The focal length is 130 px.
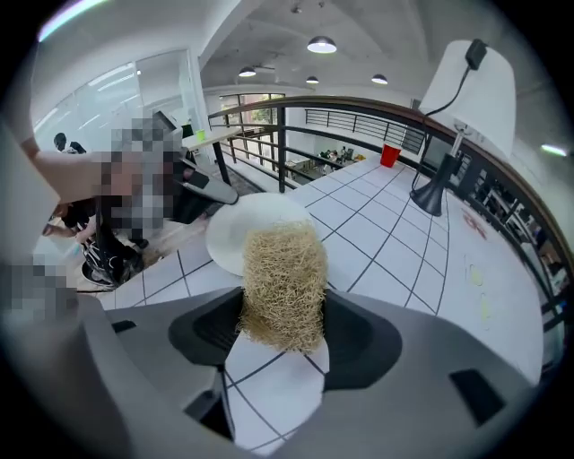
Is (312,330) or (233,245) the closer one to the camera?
(312,330)

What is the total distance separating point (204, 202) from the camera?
188mm

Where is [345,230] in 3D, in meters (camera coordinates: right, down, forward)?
(0.094, 0.008, 0.199)

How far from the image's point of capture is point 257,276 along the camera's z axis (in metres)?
0.08

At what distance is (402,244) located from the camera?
0.18m

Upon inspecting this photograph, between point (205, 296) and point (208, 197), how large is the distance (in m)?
0.16

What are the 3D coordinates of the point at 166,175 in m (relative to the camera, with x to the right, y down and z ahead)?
(-0.162, -0.069, 0.144)

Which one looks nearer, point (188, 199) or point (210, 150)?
point (188, 199)

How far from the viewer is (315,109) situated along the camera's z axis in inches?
217.26

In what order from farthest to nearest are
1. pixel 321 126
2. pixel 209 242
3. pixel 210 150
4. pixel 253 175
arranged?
pixel 321 126 → pixel 210 150 → pixel 253 175 → pixel 209 242

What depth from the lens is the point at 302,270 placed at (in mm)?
84

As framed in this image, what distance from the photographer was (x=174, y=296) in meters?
0.13

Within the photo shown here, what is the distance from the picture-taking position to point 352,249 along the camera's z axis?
175 millimetres

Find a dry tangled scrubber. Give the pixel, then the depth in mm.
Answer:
(282,286), 80 mm

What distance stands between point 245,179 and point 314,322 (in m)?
2.09

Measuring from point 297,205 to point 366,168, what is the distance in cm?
32.2

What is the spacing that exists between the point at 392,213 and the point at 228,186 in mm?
302

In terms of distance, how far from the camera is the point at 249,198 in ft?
0.76
